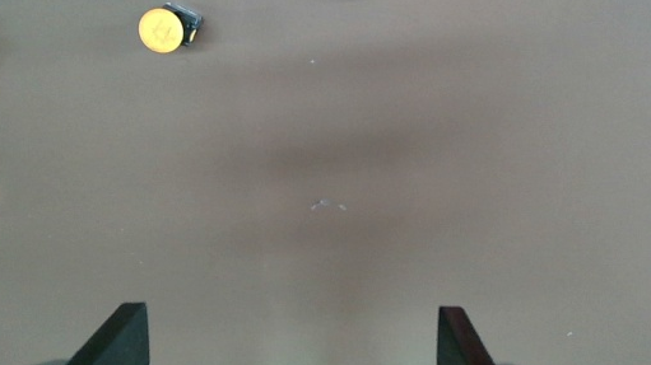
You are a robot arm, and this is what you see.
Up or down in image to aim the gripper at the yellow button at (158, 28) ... up
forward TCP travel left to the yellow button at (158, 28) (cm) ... 28.7
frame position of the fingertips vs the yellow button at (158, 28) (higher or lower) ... lower
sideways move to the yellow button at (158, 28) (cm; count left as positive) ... +13.8
